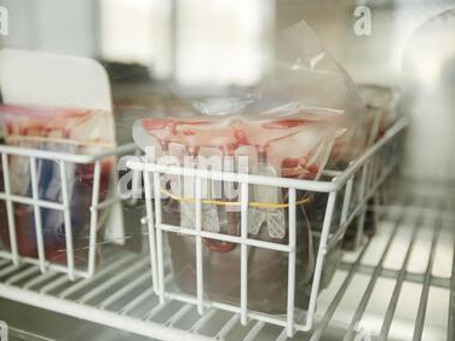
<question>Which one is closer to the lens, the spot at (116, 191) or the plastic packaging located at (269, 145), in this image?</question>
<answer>Looks like the plastic packaging located at (269, 145).</answer>
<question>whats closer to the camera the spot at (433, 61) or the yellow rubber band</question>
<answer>The yellow rubber band is closer to the camera.</answer>
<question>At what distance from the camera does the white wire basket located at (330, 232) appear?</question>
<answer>Maybe 0.667 metres.</answer>
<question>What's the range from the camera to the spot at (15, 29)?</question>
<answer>About 0.708 metres from the camera.</answer>
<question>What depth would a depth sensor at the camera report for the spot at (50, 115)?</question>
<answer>Looks like 0.692 metres.</answer>
